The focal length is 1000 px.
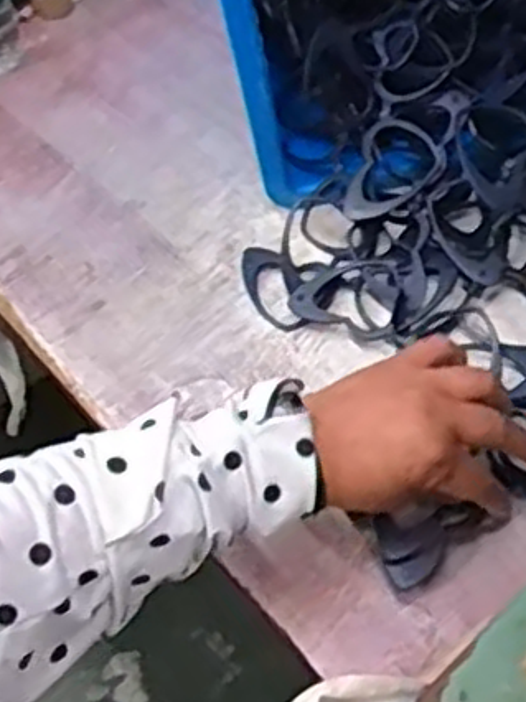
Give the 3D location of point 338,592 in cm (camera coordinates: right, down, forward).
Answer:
(4.1, 12.6, 55.2)

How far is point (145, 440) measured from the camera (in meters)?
0.485

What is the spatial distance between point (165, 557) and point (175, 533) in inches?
0.61

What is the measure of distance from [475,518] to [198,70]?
501 mm

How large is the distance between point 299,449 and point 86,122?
1.490 ft

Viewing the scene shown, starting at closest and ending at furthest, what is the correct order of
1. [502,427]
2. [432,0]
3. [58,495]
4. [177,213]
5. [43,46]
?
[58,495], [502,427], [432,0], [177,213], [43,46]

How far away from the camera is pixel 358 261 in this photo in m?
0.686

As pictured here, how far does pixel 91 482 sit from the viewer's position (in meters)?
0.465

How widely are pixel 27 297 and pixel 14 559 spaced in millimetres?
313

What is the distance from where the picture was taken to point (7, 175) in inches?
32.15

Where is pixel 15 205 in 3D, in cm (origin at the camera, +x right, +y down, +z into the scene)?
(-18.9, -11.3, 78.7)

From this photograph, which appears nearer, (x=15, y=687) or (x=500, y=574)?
(x=15, y=687)

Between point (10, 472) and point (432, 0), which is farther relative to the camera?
point (432, 0)

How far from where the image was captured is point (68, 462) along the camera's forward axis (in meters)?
0.476

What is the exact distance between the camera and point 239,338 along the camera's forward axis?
0.673 m

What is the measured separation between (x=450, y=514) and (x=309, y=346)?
0.530ft

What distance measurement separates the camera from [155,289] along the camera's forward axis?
0.715m

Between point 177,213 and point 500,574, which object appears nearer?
point 500,574

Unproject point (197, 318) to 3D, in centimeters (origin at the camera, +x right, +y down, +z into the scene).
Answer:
(-4.4, -2.3, 69.2)

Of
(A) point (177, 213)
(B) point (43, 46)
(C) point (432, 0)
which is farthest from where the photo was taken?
(B) point (43, 46)

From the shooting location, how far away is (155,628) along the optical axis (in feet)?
4.386

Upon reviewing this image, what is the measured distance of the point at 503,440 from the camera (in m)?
0.517

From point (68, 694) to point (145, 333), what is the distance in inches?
30.50
